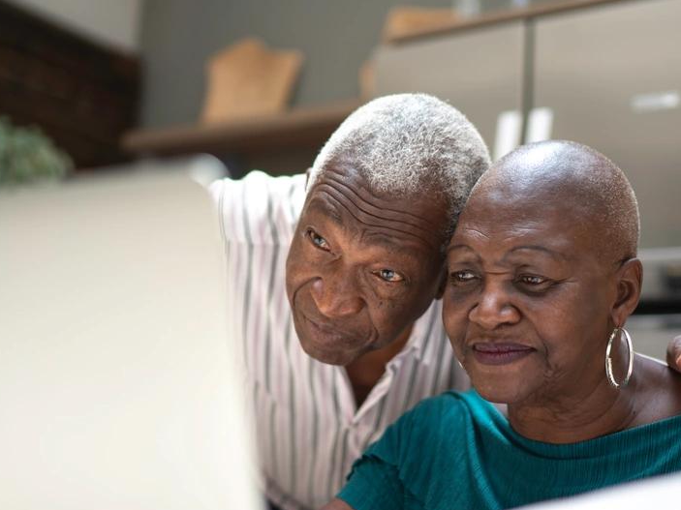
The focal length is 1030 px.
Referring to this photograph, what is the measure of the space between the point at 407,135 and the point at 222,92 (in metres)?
3.00

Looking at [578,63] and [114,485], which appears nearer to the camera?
[114,485]

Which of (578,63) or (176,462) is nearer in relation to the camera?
(176,462)

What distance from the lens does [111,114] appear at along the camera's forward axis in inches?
177

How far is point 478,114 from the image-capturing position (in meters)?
3.02

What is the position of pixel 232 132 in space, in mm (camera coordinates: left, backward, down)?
(402, -3914, -461)

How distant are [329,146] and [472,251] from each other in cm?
35

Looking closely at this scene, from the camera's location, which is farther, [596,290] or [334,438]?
[334,438]

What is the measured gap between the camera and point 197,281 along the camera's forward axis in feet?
1.55

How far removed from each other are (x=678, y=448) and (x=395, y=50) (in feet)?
7.88

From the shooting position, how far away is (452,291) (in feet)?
3.47

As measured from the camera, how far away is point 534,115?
2.94 m

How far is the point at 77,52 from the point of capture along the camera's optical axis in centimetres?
437

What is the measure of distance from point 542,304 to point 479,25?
7.37 feet

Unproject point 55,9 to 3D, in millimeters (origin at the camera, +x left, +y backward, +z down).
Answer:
(1173, -4341, -1014)

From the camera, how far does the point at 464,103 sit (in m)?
3.05

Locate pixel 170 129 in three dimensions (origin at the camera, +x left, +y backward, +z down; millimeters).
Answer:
(680, -4201, -505)

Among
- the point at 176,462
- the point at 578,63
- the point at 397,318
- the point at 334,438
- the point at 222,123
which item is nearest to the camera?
the point at 176,462

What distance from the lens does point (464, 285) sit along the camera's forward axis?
1.05 metres

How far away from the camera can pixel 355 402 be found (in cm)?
157

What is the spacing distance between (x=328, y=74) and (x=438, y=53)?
1.00 m

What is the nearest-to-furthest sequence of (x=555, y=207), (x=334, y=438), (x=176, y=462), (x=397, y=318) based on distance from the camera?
(x=176, y=462) < (x=555, y=207) < (x=397, y=318) < (x=334, y=438)

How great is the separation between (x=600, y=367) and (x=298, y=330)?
0.42m
